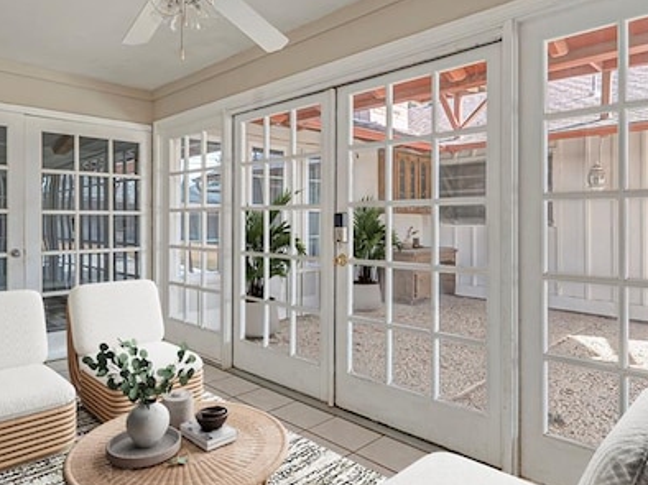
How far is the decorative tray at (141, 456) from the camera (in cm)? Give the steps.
Edge pixels: (105, 452), (181, 446)
Actual size ~ 28.2 cm
Size in the image = sqrt((181 - 105)**2 + (452 - 446)**2) = 76 px
Focal length ~ 480 px
Depth = focal length * actual size / size in the image = 480 * 28.2 / 76 = 178.1 cm
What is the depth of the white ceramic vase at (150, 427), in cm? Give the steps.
Edge pixels: (148, 402), (148, 448)
Actual size ~ 17.1 cm
Size in the image = 448 - 402 = 46 px
Depth = focal length * actual size / size in the image = 480 * 17.1 / 46 = 178.4 cm
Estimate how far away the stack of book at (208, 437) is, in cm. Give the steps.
Edge pixels: (179, 429), (237, 436)
Actual size ~ 23.1 cm
Size in the image = sqrt((237 - 179)**2 + (436 - 429)**2) = 58 px
Depth = focal length * actual size / size in the image = 480 * 23.1 / 58 = 191.2 cm
